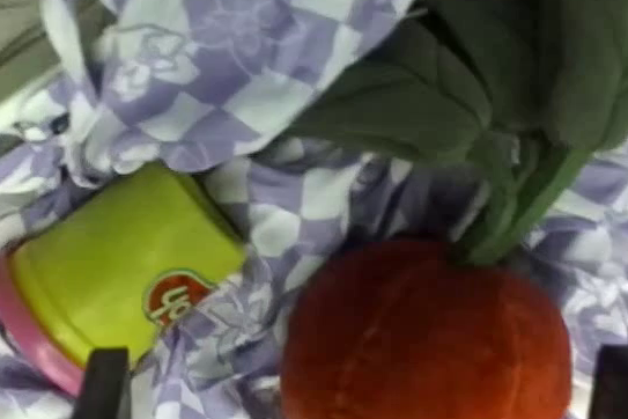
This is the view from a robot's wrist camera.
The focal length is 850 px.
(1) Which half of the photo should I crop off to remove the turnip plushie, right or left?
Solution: right
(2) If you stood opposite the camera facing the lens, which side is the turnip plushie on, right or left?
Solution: left
